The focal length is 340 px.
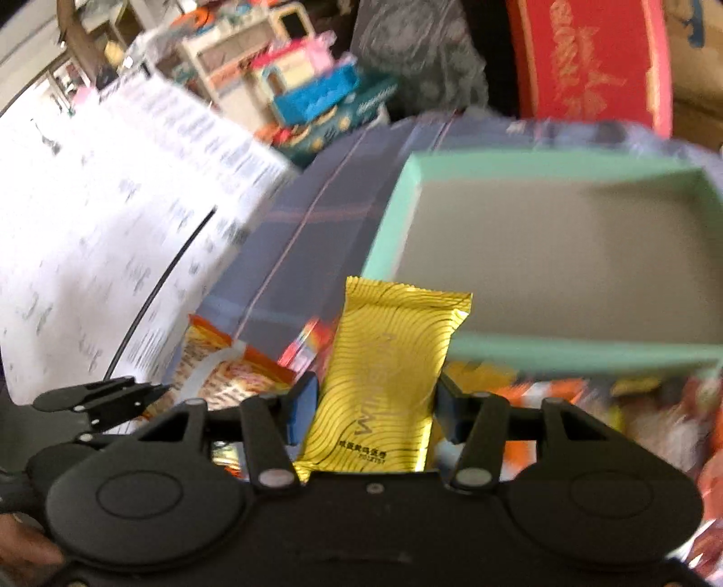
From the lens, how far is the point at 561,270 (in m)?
0.285

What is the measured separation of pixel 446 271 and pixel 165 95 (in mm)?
706

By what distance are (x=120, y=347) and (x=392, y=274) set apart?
1.357 ft

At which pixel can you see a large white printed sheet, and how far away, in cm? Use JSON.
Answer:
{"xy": [113, 226], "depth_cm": 42.6}

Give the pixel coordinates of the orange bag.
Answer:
(235, 366)

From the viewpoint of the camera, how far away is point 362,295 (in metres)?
0.147

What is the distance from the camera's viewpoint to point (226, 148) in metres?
0.598

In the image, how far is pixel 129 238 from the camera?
0.439m

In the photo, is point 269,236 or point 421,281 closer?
point 421,281

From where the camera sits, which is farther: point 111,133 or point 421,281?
point 111,133

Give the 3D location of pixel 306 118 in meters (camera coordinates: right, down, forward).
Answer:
(-0.181, -0.485, 0.799)

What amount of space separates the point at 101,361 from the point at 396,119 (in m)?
1.140

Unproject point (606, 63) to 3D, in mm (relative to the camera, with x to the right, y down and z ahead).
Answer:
(460, -465, 419)

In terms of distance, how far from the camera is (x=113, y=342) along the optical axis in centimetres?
39.0

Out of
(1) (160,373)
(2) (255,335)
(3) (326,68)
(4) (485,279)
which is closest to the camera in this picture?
(4) (485,279)

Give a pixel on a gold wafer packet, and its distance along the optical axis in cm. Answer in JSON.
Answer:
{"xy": [389, 375], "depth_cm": 12.7}

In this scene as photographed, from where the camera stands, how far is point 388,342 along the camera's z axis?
0.135 metres

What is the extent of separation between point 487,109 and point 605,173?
71.9cm

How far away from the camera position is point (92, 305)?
0.383 metres

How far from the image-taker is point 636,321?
0.228 meters
